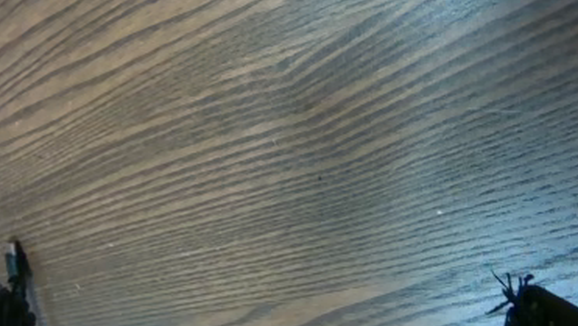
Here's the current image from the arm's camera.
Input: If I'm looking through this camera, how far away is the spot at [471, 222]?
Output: approx. 173 millimeters
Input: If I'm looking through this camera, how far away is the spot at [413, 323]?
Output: approx. 196 millimeters
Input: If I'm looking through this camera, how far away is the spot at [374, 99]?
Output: approx. 170 millimeters
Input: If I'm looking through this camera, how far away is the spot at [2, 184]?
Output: approx. 267 millimeters
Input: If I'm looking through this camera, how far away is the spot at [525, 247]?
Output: approx. 169 millimeters
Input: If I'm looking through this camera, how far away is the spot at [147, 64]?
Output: approx. 201 millimeters
